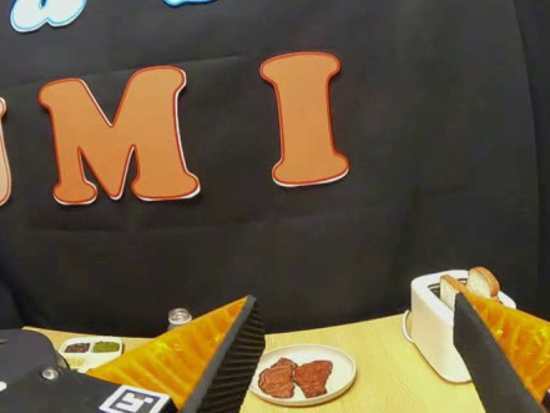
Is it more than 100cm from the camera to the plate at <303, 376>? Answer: No
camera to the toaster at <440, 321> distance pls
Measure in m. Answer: 0.544
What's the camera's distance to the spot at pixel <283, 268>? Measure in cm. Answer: 89.6
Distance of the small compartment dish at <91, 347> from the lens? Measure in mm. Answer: 822
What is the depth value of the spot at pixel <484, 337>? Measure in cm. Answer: 11.3
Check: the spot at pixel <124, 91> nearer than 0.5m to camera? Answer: No
